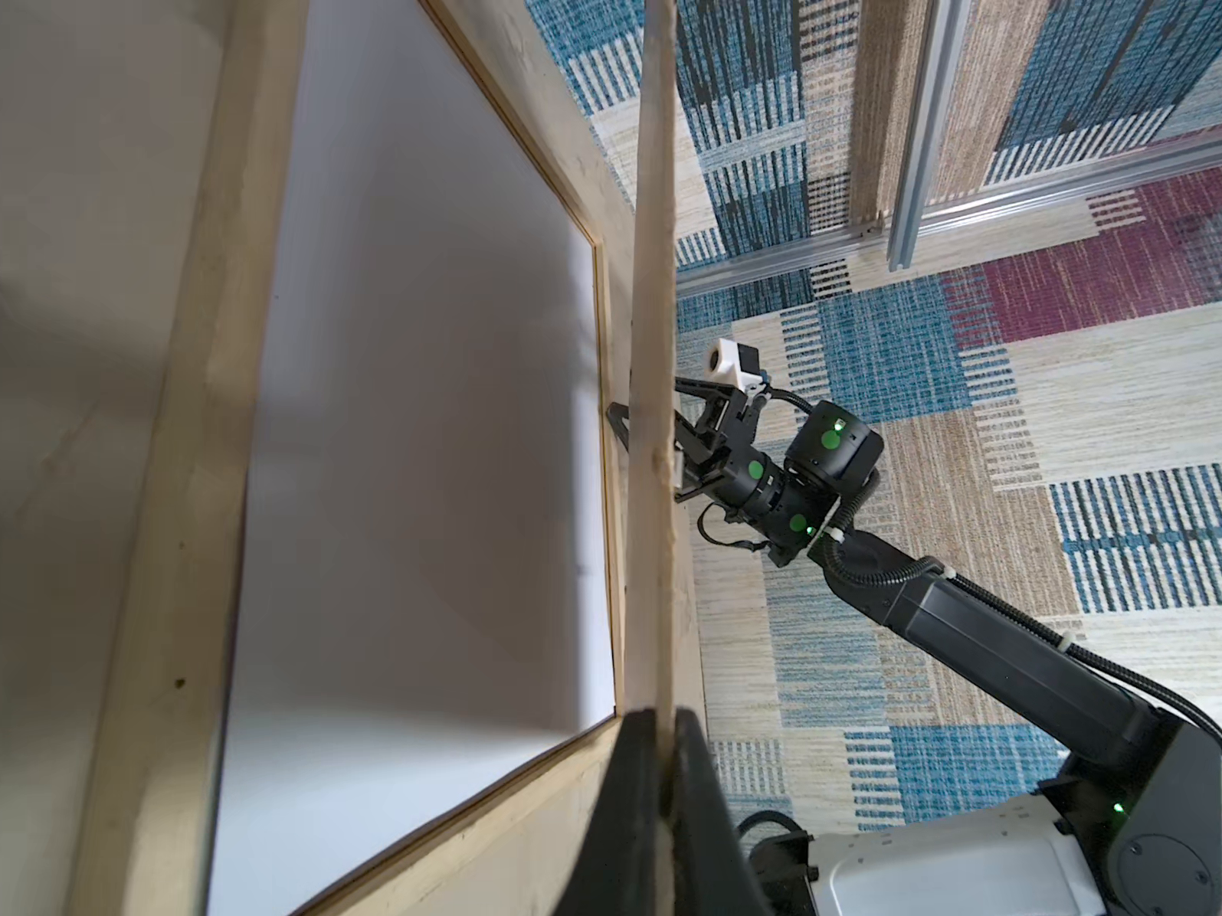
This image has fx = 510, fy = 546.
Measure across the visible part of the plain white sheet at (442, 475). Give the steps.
Actual span ≈ 42.0 cm
Opposite edges: (408, 833), (480, 90)
Span in the image = √((480 − 408)² + (833 − 90)²) = 746 px
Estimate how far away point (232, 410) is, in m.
0.175
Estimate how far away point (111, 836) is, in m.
0.131
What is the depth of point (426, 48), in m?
0.316
